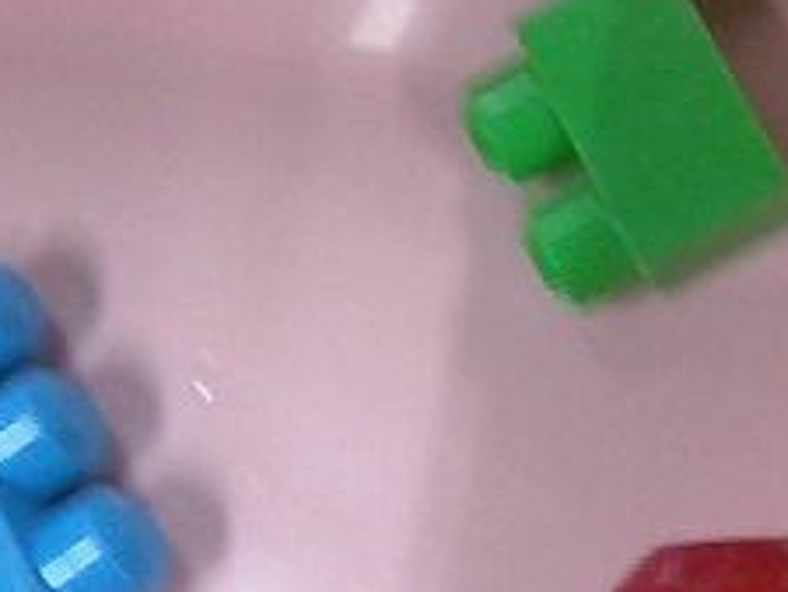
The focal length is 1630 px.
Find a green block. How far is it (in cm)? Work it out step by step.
Position in the image: (621, 89)
Edge pixels: (546, 7), (691, 271)
Apparent size = √((691 − 546)² + (271 − 7)²) = 301 px
Real size ≈ 6.6 cm
Depth = focal length × real size ÷ apparent size = 1630 × 6.6 ÷ 301 = 35.7 cm
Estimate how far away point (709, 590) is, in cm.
14.5
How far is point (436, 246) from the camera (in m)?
0.384
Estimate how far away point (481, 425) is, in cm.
37.4
